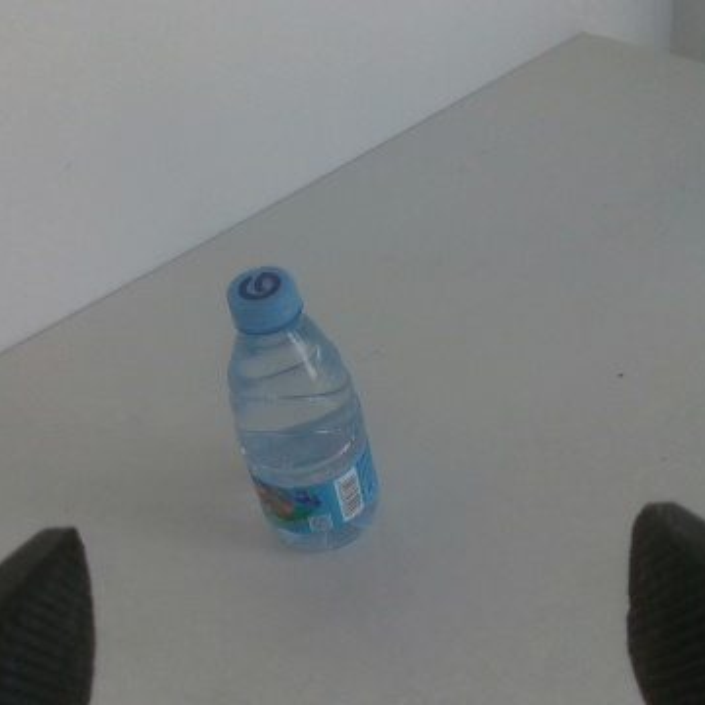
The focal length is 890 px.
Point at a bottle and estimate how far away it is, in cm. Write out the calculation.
Location: (300, 423)
Opposite edges: (233, 421), (353, 385)
Apparent size = sqrt((353 - 233)**2 + (421 - 385)**2) = 125 px
Real size ~ 6.1 cm
Distance from the camera = focal length * real size / apparent size = 890 * 6.1 / 125 = 43.4 cm
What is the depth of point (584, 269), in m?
0.63
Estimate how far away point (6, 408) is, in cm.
62.5
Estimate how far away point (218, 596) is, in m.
0.47
